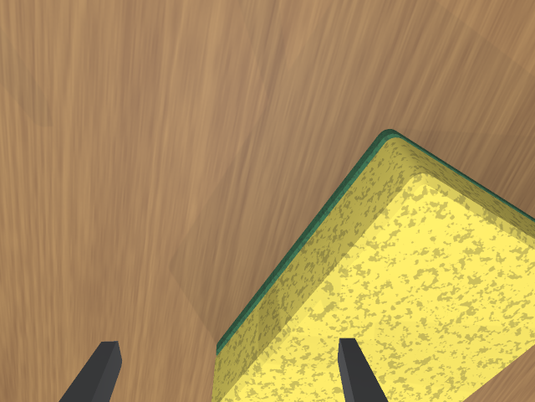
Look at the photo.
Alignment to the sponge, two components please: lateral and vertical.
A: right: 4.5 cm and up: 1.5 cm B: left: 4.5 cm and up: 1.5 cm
A
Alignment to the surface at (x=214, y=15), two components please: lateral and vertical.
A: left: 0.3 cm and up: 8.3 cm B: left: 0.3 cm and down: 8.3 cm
A
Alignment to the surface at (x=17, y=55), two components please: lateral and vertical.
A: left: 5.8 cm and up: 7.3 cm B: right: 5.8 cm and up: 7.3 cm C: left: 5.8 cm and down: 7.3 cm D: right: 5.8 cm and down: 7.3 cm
A
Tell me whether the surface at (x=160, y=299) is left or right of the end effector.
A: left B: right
A
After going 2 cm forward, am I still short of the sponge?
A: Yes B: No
B
